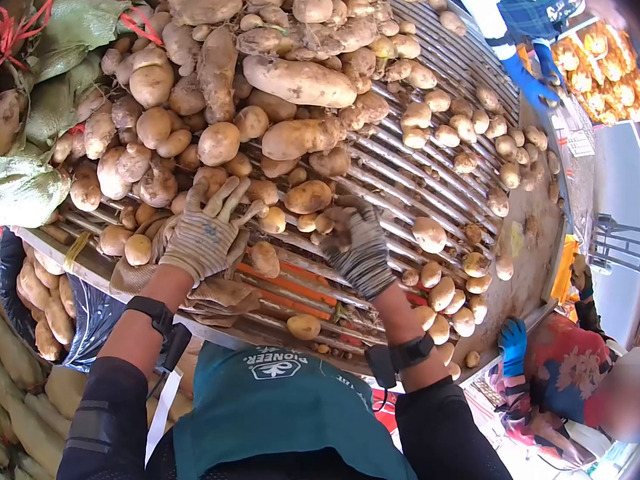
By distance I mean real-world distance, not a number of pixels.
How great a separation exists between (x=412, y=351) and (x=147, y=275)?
39.8 cm

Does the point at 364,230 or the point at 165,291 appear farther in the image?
the point at 364,230

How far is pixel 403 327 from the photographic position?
0.354m

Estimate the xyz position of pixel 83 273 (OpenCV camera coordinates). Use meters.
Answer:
(-0.400, 0.052, 0.313)

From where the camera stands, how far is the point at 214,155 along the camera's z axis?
314mm

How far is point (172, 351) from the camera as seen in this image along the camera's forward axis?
0.890 ft

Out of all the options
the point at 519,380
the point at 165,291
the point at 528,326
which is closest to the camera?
the point at 165,291

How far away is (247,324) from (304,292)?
4.69 inches

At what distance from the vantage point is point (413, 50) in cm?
40.6

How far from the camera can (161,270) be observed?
300 millimetres

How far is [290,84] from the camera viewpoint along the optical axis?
29.1 centimetres

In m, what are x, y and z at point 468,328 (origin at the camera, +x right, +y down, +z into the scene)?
(0.340, 0.192, 0.503)

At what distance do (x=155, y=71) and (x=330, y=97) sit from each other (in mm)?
247

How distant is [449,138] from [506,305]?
472 millimetres

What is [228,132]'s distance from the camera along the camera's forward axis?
11.92 inches

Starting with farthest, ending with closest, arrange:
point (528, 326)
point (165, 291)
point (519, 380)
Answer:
point (528, 326)
point (519, 380)
point (165, 291)

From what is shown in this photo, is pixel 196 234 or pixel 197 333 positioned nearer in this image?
pixel 196 234

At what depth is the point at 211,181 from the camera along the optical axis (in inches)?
13.17

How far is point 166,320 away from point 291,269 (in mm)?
231

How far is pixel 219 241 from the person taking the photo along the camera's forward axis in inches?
13.70

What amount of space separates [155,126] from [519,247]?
851 mm

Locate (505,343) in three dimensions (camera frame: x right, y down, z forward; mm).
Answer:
(507, 263, 538)

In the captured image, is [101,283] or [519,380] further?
[519,380]
